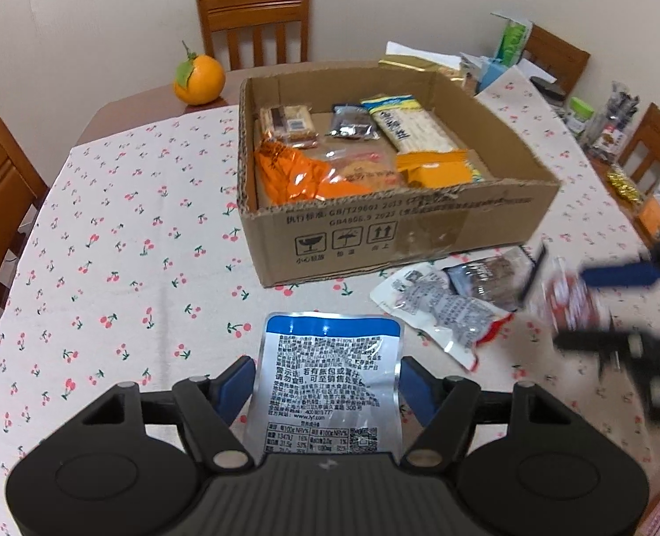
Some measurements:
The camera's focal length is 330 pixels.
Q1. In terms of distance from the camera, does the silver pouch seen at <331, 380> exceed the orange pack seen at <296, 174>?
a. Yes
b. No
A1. b

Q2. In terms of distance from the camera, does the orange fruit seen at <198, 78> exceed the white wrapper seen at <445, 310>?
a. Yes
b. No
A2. a

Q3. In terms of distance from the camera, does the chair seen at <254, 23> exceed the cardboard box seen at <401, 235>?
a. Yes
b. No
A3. a

